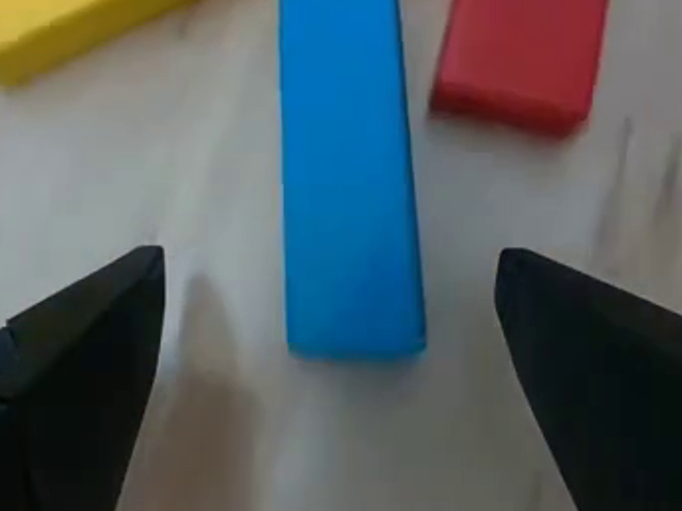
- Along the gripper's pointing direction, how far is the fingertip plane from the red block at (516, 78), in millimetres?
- About 23 mm
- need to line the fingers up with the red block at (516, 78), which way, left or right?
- Right
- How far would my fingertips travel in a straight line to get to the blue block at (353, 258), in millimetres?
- About 5 mm
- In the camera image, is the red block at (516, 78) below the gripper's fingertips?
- No
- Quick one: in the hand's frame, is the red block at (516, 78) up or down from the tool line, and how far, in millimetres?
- Up 30 mm
